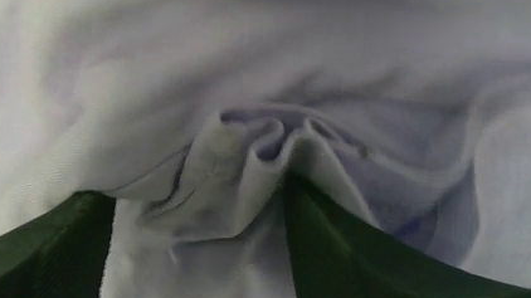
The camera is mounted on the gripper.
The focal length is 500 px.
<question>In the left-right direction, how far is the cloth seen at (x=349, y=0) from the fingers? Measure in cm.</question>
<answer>Right 3.7 centimeters.</answer>
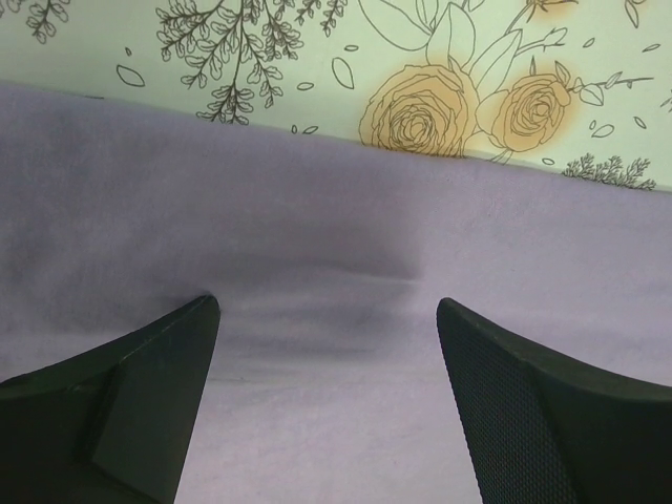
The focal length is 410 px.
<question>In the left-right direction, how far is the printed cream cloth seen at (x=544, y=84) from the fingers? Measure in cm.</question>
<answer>Right 7.1 centimeters.</answer>
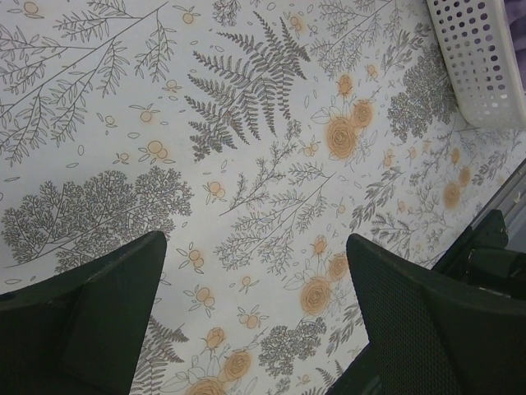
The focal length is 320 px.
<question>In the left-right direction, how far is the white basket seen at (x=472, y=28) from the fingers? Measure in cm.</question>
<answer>Right 23.9 centimeters.</answer>
